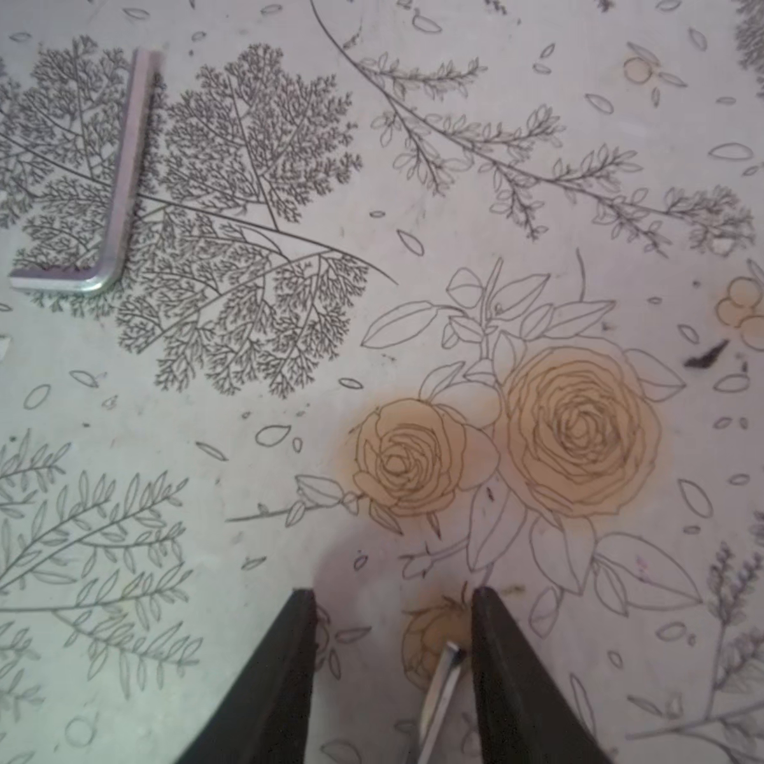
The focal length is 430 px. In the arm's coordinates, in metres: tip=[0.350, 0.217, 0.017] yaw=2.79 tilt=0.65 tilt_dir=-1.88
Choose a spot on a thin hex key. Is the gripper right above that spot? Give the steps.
Thin hex key: pixel (440, 688)
Spot straight below the gripper: (388, 609)
Gap right in the image ≈ 0.011 m
Gap up in the image ≈ -0.016 m
Image right, in the arm's axes = (cos(yaw), sin(yaw)) = (cos(2.79), sin(2.79)) = (-0.939, 0.344)
Image up, in the arm's axes = (-sin(yaw), cos(yaw)) = (-0.344, -0.939)
Move = gap right × image right + gap up × image up = 0.011 × (-0.939, 0.344) + (-0.016) × (-0.344, -0.939) = (-0.005, 0.019) m
New position = tip + move = (0.350, 0.217) + (-0.005, 0.019) = (0.345, 0.236) m
Length of the move = √((-0.005)² + 0.019²) = 0.01965 m
Lined up (within 0.02 m)? 0.01965 < 0.02, so yes
